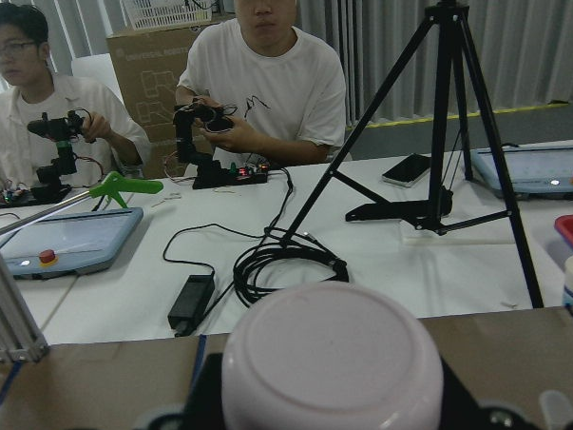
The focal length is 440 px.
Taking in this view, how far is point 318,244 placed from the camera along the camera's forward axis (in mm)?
836

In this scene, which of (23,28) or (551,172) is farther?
(23,28)

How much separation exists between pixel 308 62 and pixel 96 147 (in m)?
0.722

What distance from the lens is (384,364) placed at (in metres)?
0.109

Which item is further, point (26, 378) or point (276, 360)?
point (26, 378)

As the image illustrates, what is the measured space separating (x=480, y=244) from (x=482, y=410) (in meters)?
0.785

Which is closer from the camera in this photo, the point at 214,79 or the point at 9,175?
the point at 214,79

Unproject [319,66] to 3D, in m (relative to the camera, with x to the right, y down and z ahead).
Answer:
(0.100, -0.445, 1.321)

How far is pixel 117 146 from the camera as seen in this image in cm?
140.2

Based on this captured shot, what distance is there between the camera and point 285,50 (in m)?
1.291

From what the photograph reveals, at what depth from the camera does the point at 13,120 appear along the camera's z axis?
4.852 feet

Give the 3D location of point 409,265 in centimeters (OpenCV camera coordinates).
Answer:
(22.2, 9.2, 80.1)

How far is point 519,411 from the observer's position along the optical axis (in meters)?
0.457

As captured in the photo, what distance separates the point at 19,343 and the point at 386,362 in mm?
603

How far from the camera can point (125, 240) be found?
3.083ft

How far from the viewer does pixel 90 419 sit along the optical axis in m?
0.503

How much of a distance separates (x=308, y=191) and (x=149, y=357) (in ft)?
2.006

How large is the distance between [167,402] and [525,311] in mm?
461

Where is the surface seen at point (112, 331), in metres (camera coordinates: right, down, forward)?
(-0.288, 0.193, 0.734)

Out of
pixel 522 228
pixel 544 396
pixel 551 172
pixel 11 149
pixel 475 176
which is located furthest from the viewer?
pixel 11 149

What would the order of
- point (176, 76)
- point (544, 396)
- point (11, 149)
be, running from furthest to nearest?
point (176, 76)
point (11, 149)
point (544, 396)

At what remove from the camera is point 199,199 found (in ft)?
3.646

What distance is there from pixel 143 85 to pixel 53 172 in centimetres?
138.5
